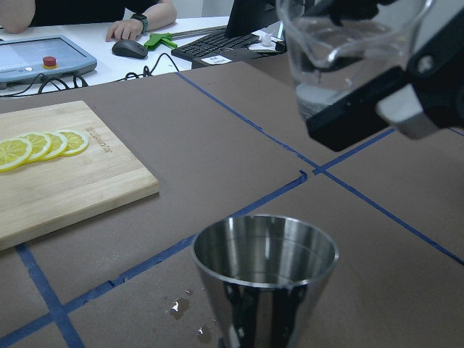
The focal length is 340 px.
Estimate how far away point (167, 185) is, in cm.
44.1
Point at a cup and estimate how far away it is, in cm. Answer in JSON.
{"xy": [264, 266], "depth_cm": 14.5}
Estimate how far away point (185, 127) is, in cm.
56.4
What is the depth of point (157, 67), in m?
1.00
